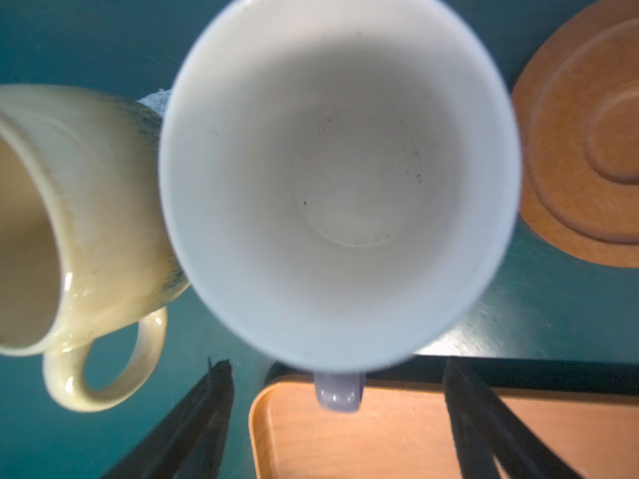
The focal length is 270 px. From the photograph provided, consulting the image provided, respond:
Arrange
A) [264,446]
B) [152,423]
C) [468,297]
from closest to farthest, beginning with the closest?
[468,297]
[264,446]
[152,423]

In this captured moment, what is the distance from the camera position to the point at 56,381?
11.9cm

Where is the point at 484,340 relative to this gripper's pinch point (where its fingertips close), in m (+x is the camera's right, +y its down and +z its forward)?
(0.089, 0.009, 0.053)

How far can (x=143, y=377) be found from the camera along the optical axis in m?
0.15

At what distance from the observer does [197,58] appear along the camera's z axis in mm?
62

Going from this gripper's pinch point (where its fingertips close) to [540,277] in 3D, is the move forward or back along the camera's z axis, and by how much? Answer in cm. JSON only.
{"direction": "forward", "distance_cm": 3.8}

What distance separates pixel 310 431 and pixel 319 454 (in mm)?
17

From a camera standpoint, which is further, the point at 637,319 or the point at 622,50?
the point at 637,319

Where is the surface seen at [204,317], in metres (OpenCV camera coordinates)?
(-0.081, 0.051, 0.200)

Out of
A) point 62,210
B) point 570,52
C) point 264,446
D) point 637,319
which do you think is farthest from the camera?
point 264,446

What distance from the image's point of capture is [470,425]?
8.1cm

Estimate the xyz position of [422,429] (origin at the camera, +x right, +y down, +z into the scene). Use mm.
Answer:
(64, 108, 170)

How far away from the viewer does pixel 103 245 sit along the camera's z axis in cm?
9.1

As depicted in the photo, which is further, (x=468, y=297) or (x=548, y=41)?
(x=548, y=41)

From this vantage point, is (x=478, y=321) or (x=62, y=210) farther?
(x=478, y=321)

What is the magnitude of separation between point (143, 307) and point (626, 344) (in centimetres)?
22.8

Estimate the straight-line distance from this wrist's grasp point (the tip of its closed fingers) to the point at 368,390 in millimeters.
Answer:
90

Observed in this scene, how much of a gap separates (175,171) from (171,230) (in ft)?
0.05

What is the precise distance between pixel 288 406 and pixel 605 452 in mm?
180

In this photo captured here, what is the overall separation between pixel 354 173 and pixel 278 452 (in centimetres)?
19.3

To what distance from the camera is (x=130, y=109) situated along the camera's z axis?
109mm

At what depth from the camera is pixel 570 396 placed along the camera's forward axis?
138 mm

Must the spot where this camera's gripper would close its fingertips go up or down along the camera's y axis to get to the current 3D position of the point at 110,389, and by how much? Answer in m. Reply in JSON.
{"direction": "down", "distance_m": 0.023}

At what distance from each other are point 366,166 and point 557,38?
0.10 metres

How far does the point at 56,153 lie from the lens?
0.08 m

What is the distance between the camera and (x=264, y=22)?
6.0 centimetres

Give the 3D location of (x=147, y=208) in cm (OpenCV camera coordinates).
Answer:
(-6.3, -1.1, 10.2)
